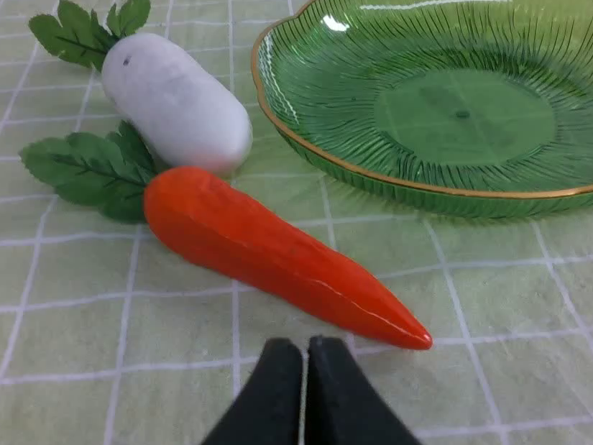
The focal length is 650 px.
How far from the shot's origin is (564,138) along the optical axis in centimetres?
37.2

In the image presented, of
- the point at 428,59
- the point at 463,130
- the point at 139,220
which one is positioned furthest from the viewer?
the point at 428,59

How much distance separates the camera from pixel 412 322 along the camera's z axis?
10.15 inches

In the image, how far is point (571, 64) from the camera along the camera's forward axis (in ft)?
1.386

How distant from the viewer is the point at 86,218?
33.5 cm

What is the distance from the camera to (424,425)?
24.1 cm

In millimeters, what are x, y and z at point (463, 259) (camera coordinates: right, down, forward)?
(78, 17, 303)

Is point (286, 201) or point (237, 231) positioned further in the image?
point (286, 201)

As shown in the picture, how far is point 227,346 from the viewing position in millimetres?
272

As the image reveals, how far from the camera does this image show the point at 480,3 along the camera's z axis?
44.6 cm

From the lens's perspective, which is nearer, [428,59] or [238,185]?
[238,185]

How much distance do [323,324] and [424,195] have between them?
73 millimetres

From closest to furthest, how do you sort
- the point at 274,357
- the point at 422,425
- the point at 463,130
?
the point at 274,357, the point at 422,425, the point at 463,130

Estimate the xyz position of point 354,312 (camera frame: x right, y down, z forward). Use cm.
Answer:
(2.3, 3.6, 26.0)

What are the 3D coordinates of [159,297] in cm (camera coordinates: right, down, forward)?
(-6.2, 3.4, 29.3)

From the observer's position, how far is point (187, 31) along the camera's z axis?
49.6cm

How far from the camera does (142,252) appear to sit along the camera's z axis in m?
0.315

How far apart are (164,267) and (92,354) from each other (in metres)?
0.054

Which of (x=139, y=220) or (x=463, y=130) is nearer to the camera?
(x=139, y=220)

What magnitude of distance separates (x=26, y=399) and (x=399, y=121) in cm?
25.3

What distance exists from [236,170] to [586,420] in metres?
0.211

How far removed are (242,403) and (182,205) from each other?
20.1cm

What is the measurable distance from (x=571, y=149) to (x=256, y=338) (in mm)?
211
